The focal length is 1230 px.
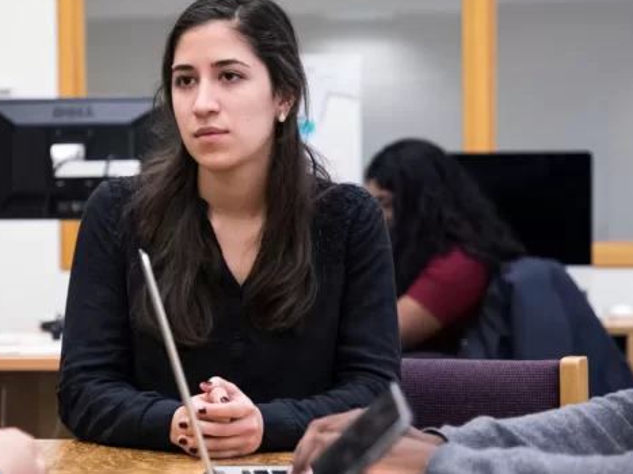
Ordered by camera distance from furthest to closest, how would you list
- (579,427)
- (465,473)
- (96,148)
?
(96,148) > (579,427) > (465,473)

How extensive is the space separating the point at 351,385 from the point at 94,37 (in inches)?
124

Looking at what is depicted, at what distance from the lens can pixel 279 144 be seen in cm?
208

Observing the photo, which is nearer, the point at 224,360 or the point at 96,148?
the point at 224,360

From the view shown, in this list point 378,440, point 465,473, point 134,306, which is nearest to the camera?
point 378,440

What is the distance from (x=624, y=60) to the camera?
482cm

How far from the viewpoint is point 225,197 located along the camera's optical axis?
2.03 metres

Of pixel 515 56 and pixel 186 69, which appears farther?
pixel 515 56

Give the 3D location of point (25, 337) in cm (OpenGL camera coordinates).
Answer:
(-84, -29, -352)

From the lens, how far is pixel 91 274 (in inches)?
74.0

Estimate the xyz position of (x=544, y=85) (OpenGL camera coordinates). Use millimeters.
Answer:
(868, 579, -4796)

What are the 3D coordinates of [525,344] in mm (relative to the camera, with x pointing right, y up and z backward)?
(525, -272, -3160)

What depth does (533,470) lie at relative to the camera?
3.58 ft

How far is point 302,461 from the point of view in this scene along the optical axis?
1.14 metres

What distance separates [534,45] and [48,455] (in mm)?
3604

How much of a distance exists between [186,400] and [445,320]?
2359 millimetres

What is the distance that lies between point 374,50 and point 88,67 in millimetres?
1101

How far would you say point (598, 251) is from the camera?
15.4 feet

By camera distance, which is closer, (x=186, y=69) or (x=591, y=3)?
(x=186, y=69)

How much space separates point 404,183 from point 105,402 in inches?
79.0

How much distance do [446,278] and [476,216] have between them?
0.79ft

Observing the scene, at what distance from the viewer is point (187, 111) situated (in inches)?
78.1

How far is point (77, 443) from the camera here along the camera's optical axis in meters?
1.68
